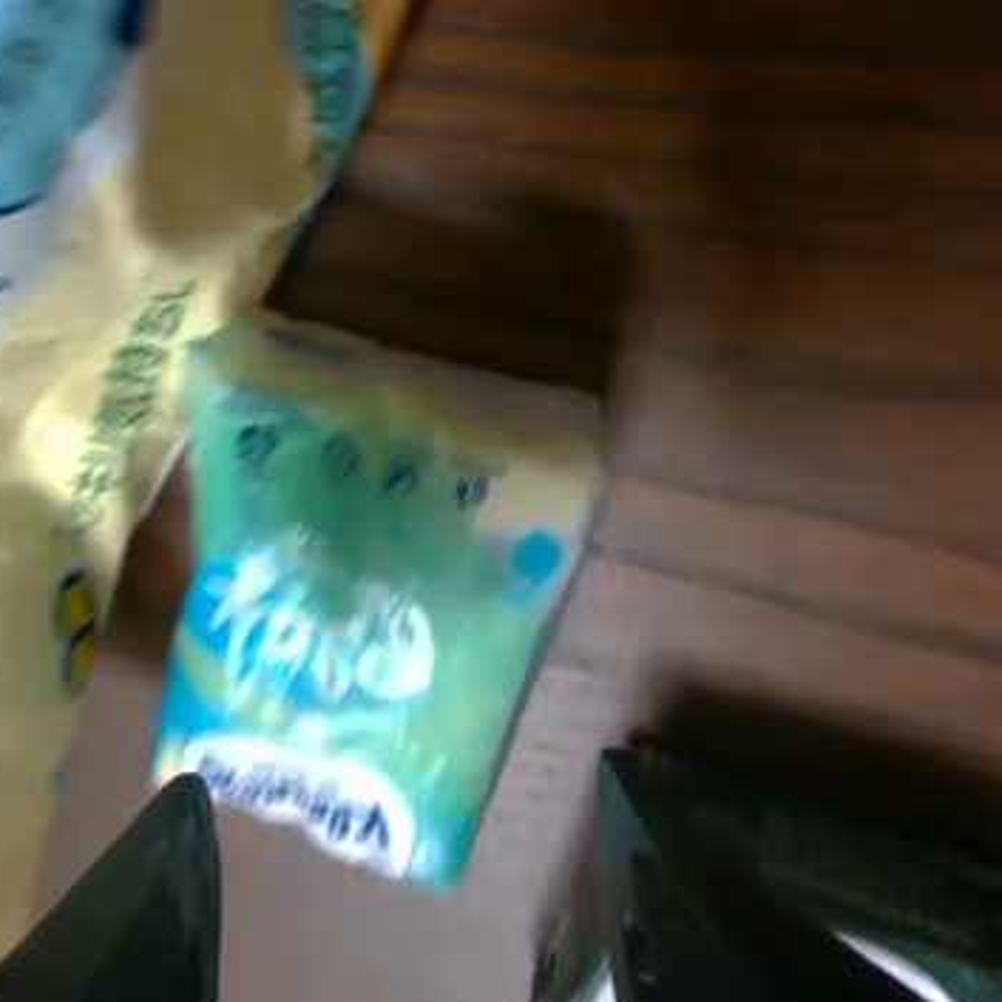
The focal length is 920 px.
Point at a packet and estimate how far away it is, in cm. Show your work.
Location: (393, 466)
Endpoints: (198, 564), (536, 649)
Size in pixels = √((536 − 198)² + (649 − 564)²) = 349 px
Real size ≈ 4.3 cm
Distance = focal length × real size / size in pixels = 920 × 4.3 / 349 = 11.3 cm
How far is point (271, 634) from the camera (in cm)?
11.5
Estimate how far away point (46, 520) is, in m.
0.130
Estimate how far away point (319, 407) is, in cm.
10.6
